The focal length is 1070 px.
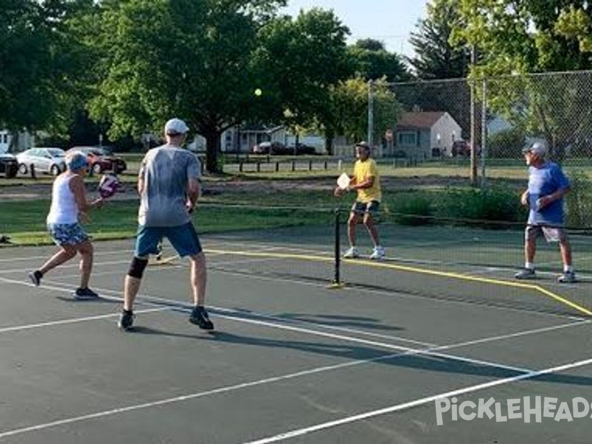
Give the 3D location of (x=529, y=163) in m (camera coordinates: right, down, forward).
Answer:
(3.24, -0.81, 14.85)

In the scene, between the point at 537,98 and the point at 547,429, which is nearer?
the point at 547,429

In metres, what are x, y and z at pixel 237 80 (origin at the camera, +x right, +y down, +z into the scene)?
(-2.82, -6.85, 51.86)

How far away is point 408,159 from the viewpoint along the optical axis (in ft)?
216

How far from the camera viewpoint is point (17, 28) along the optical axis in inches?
1678

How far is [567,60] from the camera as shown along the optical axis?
27173mm

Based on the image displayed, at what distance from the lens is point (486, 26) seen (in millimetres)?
28681

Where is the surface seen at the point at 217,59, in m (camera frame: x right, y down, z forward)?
(-3.81, -7.91, 52.27)

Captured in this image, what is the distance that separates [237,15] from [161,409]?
47424mm

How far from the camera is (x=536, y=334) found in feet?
34.5

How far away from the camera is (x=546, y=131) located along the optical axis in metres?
23.5

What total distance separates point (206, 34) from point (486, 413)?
45764mm

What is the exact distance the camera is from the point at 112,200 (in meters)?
35.4

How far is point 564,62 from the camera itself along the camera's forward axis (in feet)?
89.2

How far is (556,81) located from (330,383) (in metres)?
16.1

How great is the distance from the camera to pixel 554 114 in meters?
23.1

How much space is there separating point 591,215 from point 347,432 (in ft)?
54.8

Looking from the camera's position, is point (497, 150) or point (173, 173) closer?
point (173, 173)

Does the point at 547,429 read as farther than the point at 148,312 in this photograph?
No

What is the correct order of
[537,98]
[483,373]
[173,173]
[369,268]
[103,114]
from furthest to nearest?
1. [103,114]
2. [537,98]
3. [369,268]
4. [173,173]
5. [483,373]

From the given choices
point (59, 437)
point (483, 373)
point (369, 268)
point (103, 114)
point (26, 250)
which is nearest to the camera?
point (59, 437)

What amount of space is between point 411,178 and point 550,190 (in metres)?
33.9

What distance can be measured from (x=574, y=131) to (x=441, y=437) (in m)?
17.4
